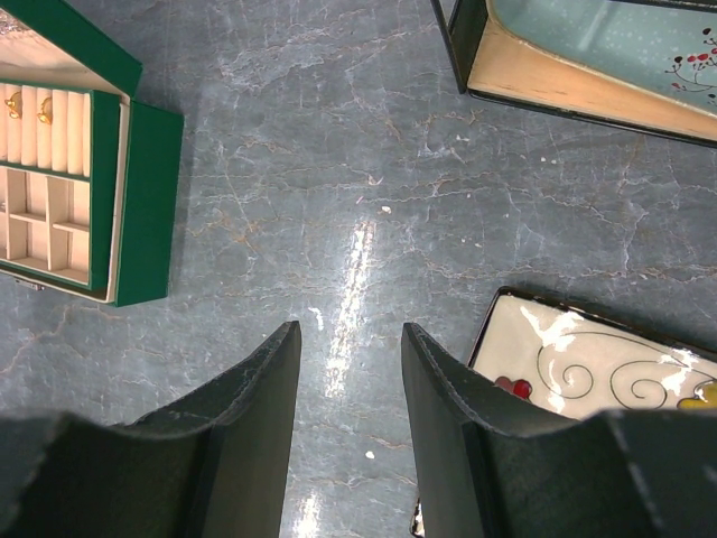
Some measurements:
Question: How big is the gap between the gripper tips and the green jewelry box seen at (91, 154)?
A: 13.5 centimeters
B: 28.6 centimeters
Answer: B

